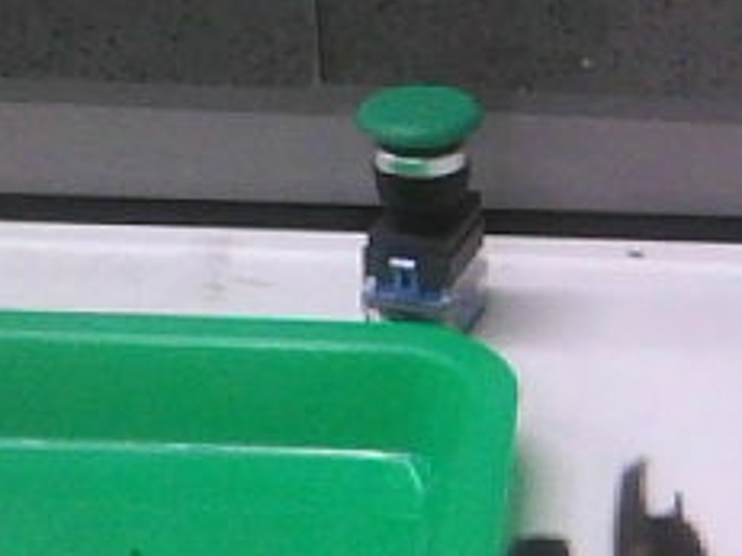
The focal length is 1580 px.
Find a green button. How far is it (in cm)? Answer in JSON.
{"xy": [412, 120], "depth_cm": 46.7}
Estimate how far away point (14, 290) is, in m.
0.521
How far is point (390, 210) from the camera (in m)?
0.478
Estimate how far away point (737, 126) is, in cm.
54.8
